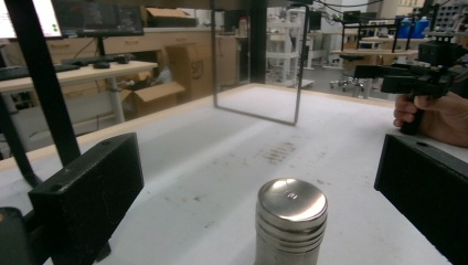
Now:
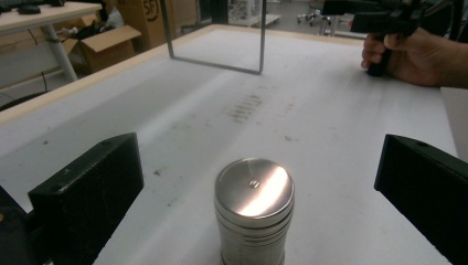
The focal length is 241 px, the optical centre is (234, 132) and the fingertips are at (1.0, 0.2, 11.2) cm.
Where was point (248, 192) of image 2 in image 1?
[287, 201]
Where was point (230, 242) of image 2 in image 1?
[266, 249]
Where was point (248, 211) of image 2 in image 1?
[286, 214]
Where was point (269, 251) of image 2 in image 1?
[303, 261]
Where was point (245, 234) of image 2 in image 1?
[282, 237]
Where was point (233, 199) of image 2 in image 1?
[273, 205]
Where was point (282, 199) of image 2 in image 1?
[316, 209]
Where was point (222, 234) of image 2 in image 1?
[258, 244]
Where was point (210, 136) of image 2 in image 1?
[246, 173]
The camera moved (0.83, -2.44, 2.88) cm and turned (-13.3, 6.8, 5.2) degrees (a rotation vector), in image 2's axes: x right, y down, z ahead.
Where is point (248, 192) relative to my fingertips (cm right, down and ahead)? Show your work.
In image 1: (287, 201)
Lens distortion: small
Without the rotation = (287, 201) rotated by (13.3, -6.8, -5.2) degrees = (259, 139)
Parallax in y = 139 - 192 = -53 px
Pixels from centre = 139 - 132 = 7 px
Depth = (focal length * move down - pixels from centre * move ahead) / parallax = (241 * (-2.44) - 7 * 2.88) / (-53) = (-588.04 - 20.16) / (-53) = -608.2 / (-53) = 11.5 cm
Right of the camera = (x - centre x) * depth / focal length = (248 - 234) * 11.5 / 241 = 0.7 cm
Down from the camera = (y - centre y) * depth / focal length = (192 - 132) * 11.5 / 241 = 2.9 cm
From the fingertips = (right, down, depth) - fingertips = (0.7, 2.9, 11.5) - (1.0, 0.2, 11.2) = (-0.3, 2.7, 0.3) cm
Is that point where the fingertips would close? no
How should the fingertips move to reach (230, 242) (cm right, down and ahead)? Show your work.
In image 1: (266, 249)
Lens distortion: small
Without the rotation = (266, 249) rotated by (13.3, -6.8, -5.2) degrees = (243, 183)
Parallax in y = 183 - 242 = -59 px
Pixels from centre = 183 - 132 = 51 px
Depth = (focal length * move down - pixels from centre * move ahead) / parallax = (241 * (-2.44) - 51 * 2.88) / (-59) = (-588.04 - 146.88) / (-59) = -734.92 / (-59) = 12.5 cm
Right of the camera = (x - centre x) * depth / focal length = (230 - 234) * 12.5 / 241 = -0.2 cm
Down from the camera = (y - centre y) * depth / focal length = (242 - 132) * 12.5 / 241 = 5.7 cm
From the fingertips = (right, down, depth) - fingertips = (-0.2, 5.7, 12.5) - (1.0, 0.2, 11.2) = (-1.2, 5.5, 1.3) cm
Is that point where the fingertips would close? no
